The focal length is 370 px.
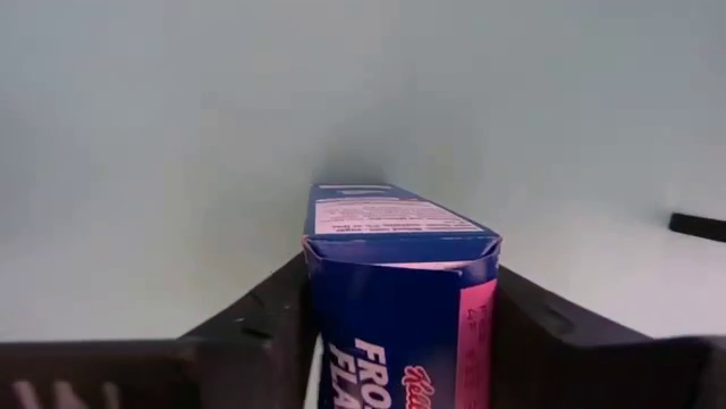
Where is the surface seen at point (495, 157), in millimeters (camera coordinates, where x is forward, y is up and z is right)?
(193, 22, 63)

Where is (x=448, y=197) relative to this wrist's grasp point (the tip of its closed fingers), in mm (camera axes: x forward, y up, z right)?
(84, 20, 29)

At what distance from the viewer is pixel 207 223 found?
18.2 cm

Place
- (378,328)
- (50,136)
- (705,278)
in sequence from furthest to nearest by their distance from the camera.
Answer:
1. (705,278)
2. (50,136)
3. (378,328)

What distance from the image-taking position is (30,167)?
0.17 m

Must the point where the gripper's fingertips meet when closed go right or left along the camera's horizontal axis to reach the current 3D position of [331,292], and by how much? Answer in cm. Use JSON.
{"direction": "left", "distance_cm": 1.8}

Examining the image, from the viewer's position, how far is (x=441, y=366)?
0.07m

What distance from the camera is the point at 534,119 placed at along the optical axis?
0.635 feet

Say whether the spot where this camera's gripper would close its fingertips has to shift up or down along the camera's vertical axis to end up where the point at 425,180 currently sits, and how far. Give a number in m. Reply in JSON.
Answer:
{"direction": "up", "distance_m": 0.029}

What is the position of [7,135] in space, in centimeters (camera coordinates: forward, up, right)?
(16.7, 2.9, -16.4)

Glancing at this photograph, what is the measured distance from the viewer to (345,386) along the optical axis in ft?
0.25

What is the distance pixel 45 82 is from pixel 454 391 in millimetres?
207

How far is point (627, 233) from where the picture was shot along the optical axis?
20.6 centimetres

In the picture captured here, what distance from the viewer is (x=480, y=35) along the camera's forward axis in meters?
0.19

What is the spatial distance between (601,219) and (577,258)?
0.081 feet

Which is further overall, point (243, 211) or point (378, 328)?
point (243, 211)

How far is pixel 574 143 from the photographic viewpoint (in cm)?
19.7

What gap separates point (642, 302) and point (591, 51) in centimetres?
14.2

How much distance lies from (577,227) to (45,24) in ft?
0.90

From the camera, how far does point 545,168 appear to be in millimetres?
197

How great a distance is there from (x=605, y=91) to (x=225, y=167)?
0.20 m

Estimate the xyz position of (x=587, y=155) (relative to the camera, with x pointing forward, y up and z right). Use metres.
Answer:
(0.199, 0.024, 0.114)

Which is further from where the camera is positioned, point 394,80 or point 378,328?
point 394,80

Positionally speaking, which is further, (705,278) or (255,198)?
(705,278)

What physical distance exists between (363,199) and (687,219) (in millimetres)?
194

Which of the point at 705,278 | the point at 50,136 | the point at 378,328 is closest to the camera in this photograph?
the point at 378,328

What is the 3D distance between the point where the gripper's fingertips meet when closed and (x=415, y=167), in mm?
88
